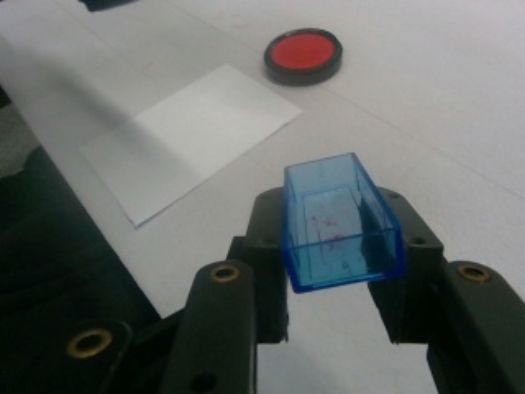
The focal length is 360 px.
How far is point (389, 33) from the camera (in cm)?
33.5
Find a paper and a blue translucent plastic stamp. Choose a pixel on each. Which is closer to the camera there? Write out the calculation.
Paper: at (153, 160), depth ≈ 26.8 cm
Blue translucent plastic stamp: at (342, 248), depth ≈ 7.5 cm
Depths: 7.5 < 26.8
Closer to the camera: blue translucent plastic stamp
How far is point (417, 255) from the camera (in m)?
0.074
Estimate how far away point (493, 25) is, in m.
0.327
